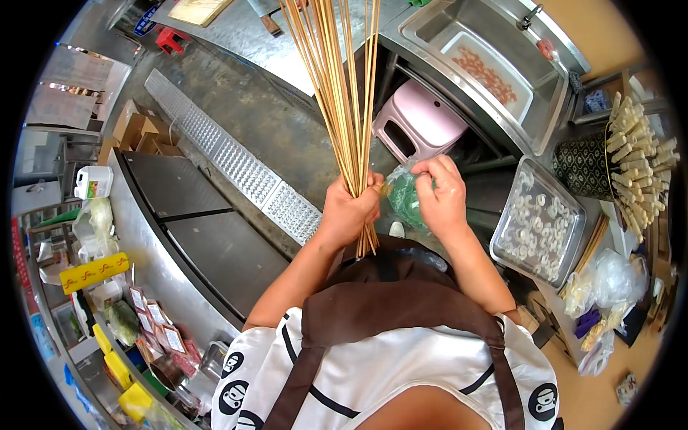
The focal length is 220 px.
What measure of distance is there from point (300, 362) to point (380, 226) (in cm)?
119.0

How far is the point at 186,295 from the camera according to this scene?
0.578 meters

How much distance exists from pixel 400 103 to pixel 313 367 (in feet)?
2.827

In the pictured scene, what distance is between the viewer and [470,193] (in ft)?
2.706

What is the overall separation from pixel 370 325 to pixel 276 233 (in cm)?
125.7

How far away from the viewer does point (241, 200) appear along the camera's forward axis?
1367 millimetres

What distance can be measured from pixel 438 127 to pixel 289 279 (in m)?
0.774

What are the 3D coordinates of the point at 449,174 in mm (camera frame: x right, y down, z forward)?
(129, -54, 259)

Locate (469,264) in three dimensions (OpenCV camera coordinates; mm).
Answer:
(173, 68, 278)

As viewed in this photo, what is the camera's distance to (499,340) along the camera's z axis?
0.186 m

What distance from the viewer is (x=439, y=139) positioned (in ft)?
2.542

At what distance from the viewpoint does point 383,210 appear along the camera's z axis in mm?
1307

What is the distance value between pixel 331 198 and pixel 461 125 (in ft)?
2.497

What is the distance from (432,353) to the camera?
0.178 m

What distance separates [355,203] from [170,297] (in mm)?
823

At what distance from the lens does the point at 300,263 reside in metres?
0.299

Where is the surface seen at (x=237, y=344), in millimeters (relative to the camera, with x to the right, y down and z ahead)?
(-153, 176, 238)

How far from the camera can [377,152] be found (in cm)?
127.4
